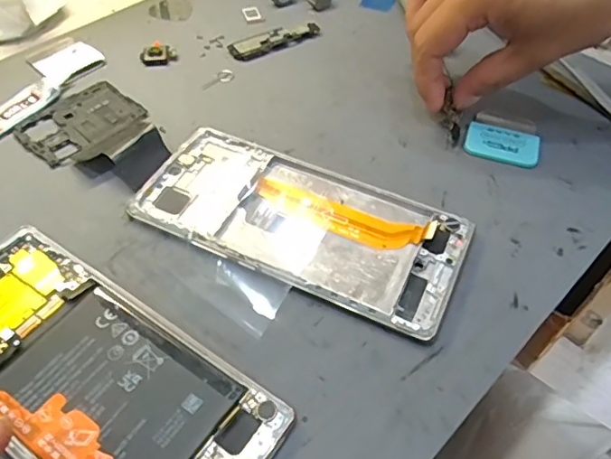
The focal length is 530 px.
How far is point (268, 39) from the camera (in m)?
0.36
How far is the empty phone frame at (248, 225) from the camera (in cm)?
26.4
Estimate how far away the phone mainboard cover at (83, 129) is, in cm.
30.9
